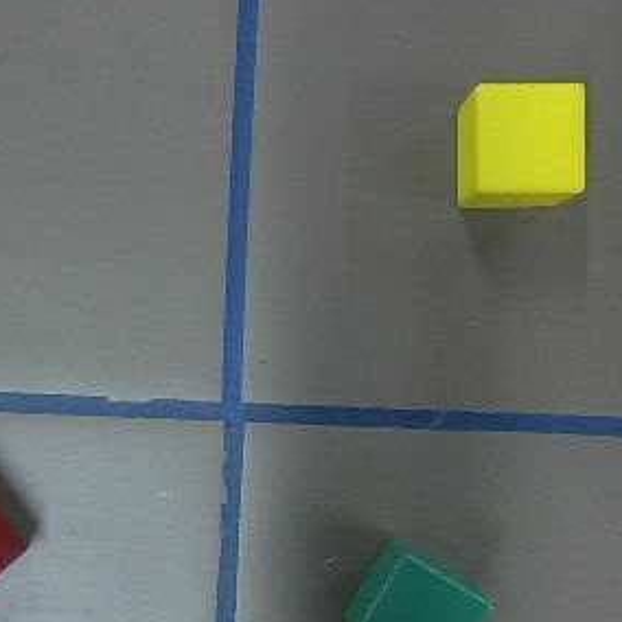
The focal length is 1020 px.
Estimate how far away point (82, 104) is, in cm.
50.2
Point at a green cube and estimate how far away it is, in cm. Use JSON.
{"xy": [415, 616], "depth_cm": 46.6}
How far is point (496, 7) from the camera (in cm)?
50.3
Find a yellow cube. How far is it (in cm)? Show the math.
Position in the image: (517, 130)
Opposite edges: (458, 145), (583, 145)
Size in pixels = 583 - 458 = 125 px
Actual size ≈ 5.6 cm
Distance = focal length × actual size / size in pixels = 1020 × 5.6 / 125 = 45.7 cm
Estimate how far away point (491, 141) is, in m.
0.457
